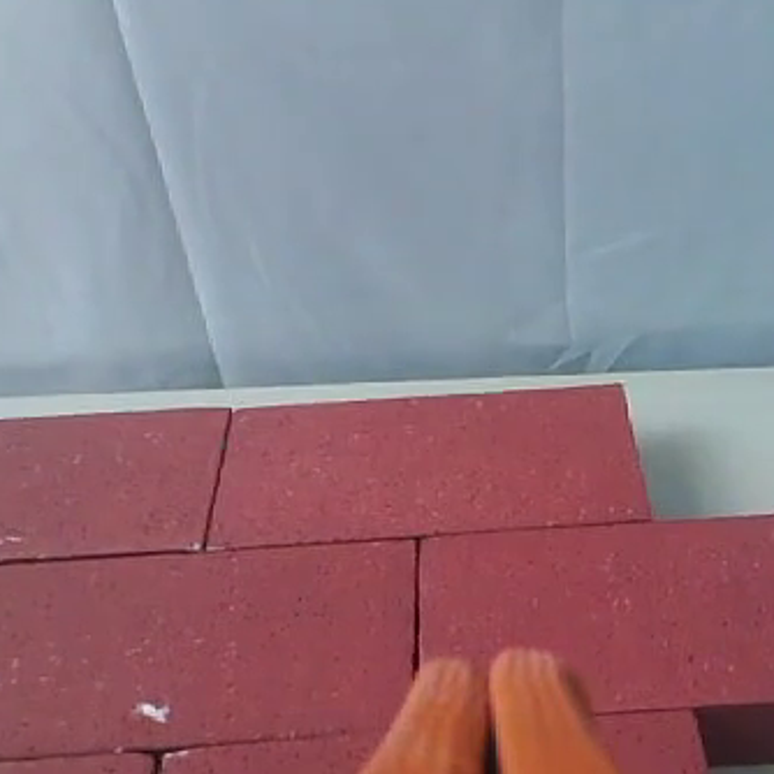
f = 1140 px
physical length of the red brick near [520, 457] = 9 inches
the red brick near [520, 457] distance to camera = 25 inches
